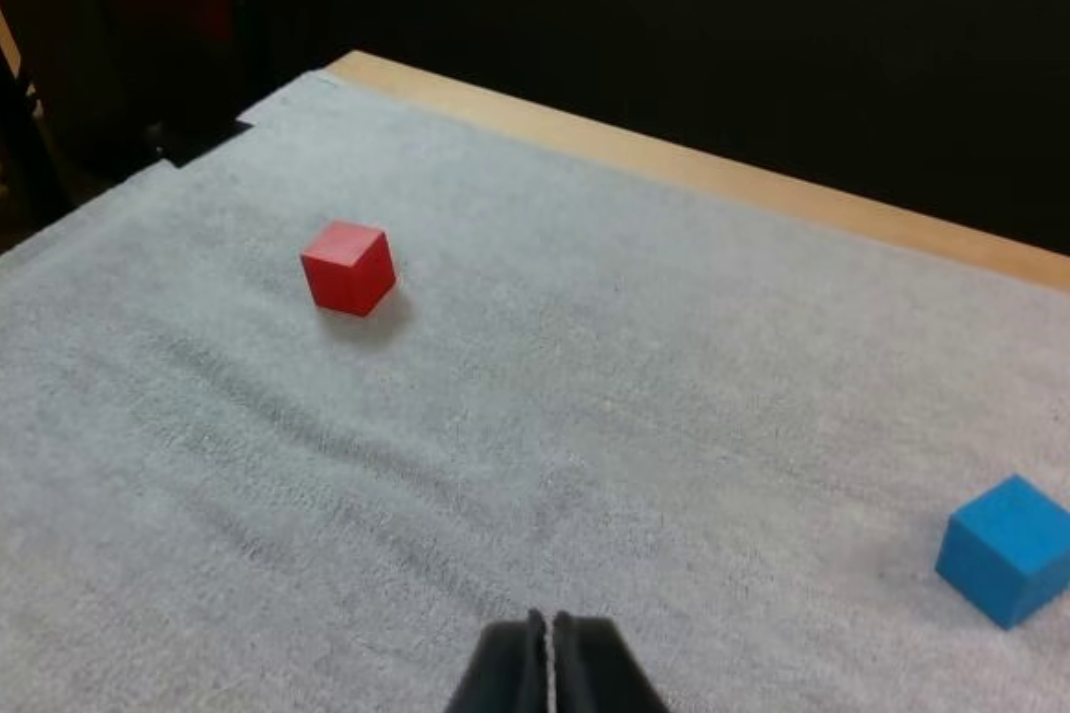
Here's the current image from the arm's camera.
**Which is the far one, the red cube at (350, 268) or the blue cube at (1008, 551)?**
The red cube

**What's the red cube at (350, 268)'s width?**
Approx. 6.0 cm

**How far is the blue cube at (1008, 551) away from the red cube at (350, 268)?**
Approx. 37.9 cm

